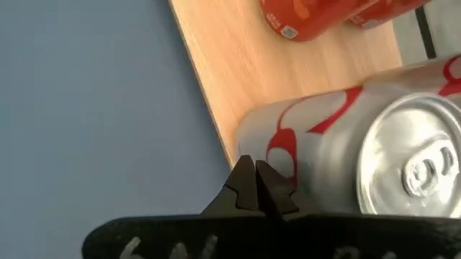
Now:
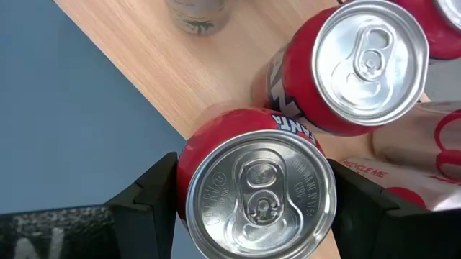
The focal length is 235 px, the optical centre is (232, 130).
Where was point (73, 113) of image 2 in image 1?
out of view
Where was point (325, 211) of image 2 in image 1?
moved
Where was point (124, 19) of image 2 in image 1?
out of view
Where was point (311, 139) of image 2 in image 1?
moved
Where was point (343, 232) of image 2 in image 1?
on the gripper
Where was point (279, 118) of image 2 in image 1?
moved
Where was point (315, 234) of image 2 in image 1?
moved
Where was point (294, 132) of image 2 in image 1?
moved
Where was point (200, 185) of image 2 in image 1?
moved
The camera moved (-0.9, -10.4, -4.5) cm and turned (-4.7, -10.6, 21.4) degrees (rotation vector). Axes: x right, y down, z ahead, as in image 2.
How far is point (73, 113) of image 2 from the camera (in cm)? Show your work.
In image 1: out of view, so can't triangulate
Estimated depth: about 24.7 cm
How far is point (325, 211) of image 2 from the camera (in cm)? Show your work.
In image 1: it moved, so can't triangulate
Estimated depth: about 7.8 cm
